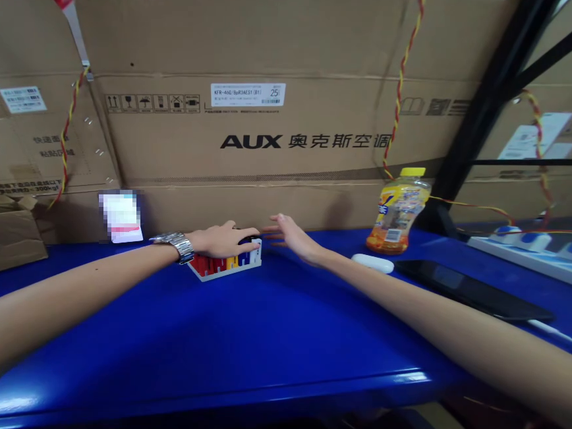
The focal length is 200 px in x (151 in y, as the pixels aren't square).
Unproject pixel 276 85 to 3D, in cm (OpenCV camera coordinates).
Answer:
(-2.3, -32.7, 42.4)

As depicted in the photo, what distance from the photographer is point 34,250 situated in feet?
0.838

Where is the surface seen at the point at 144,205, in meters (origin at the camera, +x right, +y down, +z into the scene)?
(-0.330, -0.031, 0.413)

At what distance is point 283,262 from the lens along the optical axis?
0.416 metres

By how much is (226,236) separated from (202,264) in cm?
7.8

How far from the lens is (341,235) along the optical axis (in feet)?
2.052

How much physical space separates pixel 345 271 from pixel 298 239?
82 millimetres

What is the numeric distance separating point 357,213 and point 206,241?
48.7cm

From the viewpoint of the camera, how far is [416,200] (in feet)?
1.525

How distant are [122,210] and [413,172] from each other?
0.591m

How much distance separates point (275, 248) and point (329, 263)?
150 mm

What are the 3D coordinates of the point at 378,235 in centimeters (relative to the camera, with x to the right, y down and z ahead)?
(17.5, 6.0, 50.7)

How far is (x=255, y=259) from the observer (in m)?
0.367

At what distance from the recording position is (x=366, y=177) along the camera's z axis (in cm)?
60.7

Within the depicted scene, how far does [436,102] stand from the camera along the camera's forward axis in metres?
0.582

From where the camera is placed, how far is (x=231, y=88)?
0.394 m

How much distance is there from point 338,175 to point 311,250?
31.5cm

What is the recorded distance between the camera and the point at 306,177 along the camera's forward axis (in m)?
0.536
